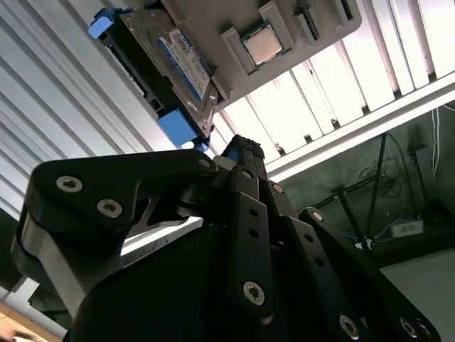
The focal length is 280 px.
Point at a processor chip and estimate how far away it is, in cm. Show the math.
Position in the image: (263, 45)
Edge pixels: (248, 53), (277, 38)
Size in pixels = √((277 - 248)² + (53 - 38)²) = 33 px
Actual size ≈ 3.4 cm
Distance = focal length × actual size / size in pixels = 280 × 3.4 / 33 = 28.8 cm
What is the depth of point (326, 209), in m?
1.486
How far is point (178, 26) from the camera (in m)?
0.290
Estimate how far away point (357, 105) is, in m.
0.359
